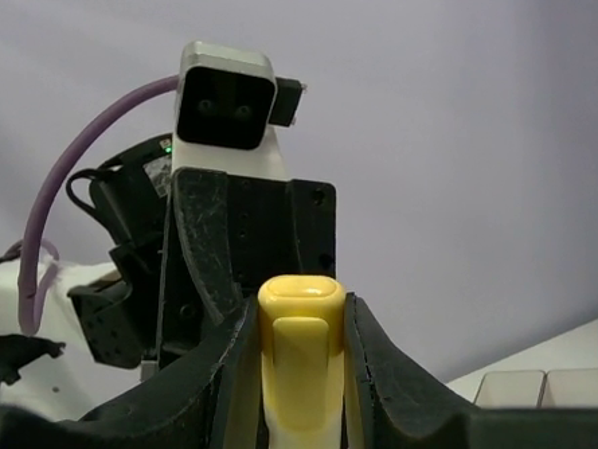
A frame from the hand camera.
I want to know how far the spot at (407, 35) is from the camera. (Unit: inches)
28.7 in.
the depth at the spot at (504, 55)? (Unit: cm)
75.1 cm.
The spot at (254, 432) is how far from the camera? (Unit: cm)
12.0 cm.
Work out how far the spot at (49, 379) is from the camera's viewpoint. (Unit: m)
0.506 m.
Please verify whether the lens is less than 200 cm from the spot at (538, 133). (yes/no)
Yes.
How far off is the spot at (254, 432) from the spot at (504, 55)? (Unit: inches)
29.8 in.
